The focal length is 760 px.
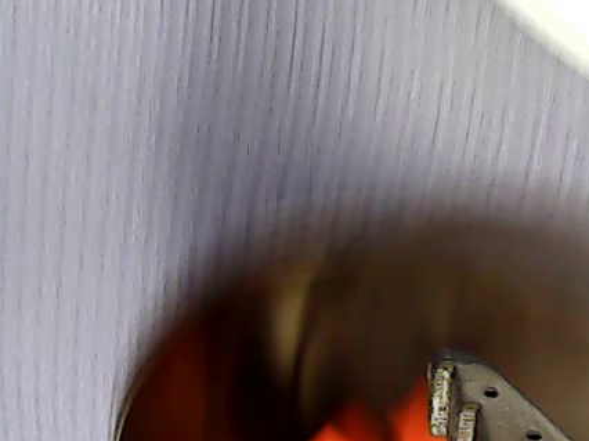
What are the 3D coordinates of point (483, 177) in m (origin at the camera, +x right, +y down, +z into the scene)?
(0.053, -0.012, 0.211)

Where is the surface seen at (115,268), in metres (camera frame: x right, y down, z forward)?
(-0.057, 0.015, 0.235)

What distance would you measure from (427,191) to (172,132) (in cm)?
7.7

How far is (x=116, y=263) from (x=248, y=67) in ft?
0.246

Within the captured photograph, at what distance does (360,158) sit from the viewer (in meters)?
0.214

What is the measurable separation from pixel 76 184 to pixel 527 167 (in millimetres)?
137

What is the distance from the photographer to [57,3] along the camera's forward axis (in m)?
0.212

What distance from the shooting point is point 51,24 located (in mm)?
214

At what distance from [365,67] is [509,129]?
4.4 centimetres

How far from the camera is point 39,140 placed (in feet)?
0.745

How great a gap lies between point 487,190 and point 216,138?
0.080 m

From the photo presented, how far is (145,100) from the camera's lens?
0.219 metres

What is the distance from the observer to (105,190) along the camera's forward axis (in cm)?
23.0

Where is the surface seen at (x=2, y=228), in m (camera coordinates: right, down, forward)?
(-0.099, 0.003, 0.237)

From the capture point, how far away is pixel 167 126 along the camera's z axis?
22.1cm

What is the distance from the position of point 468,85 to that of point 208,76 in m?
0.073

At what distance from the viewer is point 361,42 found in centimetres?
20.5

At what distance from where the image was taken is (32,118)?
8.85 inches
